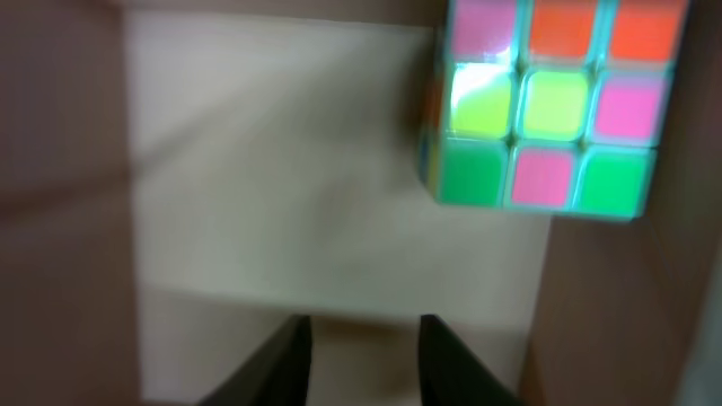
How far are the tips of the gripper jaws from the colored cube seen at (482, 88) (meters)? 0.072 m
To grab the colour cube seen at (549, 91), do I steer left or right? Right
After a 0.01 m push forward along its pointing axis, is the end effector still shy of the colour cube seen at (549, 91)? Yes
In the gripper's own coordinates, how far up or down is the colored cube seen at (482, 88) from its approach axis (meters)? 0.058 m up
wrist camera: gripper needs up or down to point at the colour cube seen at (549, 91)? Up
